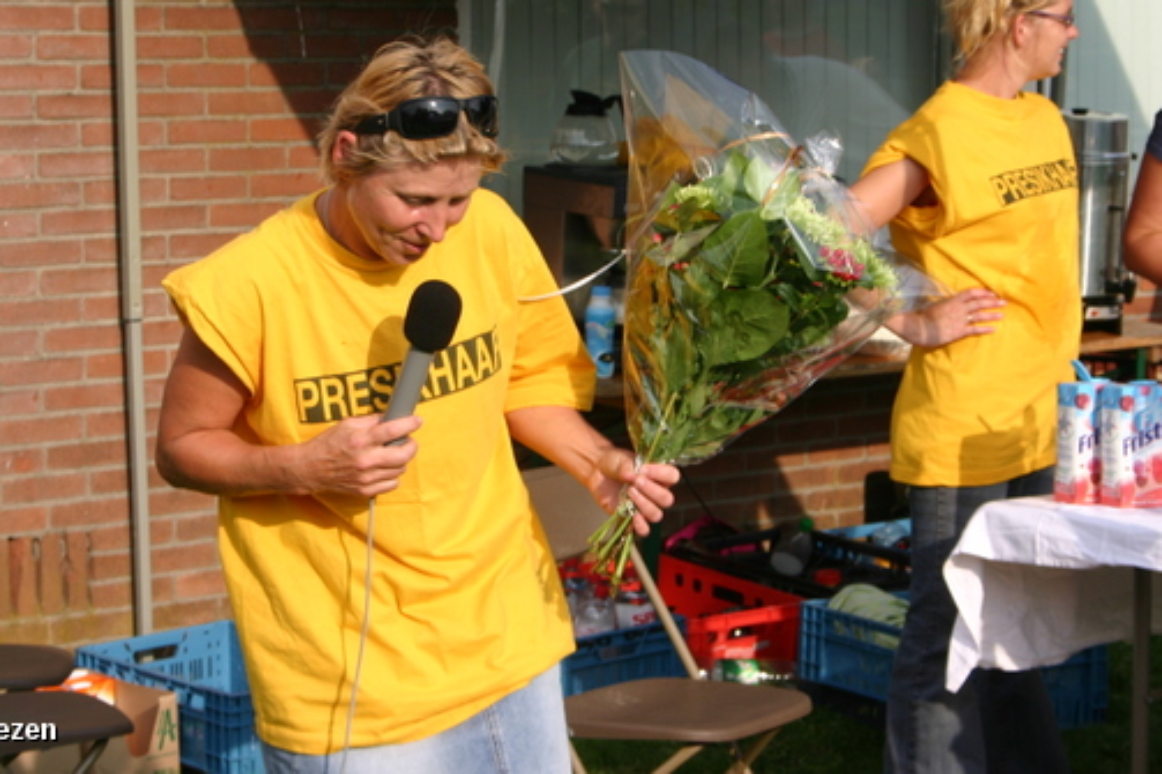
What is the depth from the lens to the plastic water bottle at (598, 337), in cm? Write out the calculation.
Opposite edges: (600, 284), (600, 378)
True size across the line of sight ≈ 30.1 cm
Size in the image = 378 - 284 = 94 px
Focal length ≈ 1680 px
Distance from the camera = focal length × true size / size in the image = 1680 × 30.1 / 94 = 538.0 cm
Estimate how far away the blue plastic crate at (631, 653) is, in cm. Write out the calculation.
Opposite edges: (562, 671), (675, 651)
True size across the line of sight ≈ 34.1 cm
Size in the image = √((675 - 562)² + (671 - 651)²) = 115 px
Distance from the camera = focal length × true size / size in the image = 1680 × 34.1 / 115 = 498.2 cm
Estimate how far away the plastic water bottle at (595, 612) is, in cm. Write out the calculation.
Opposite edges: (582, 578), (582, 639)
True size across the line of sight ≈ 18.9 cm
Size in the image = 639 - 578 = 61 px
Distance from the camera = focal length × true size / size in the image = 1680 × 18.9 / 61 = 520.5 cm
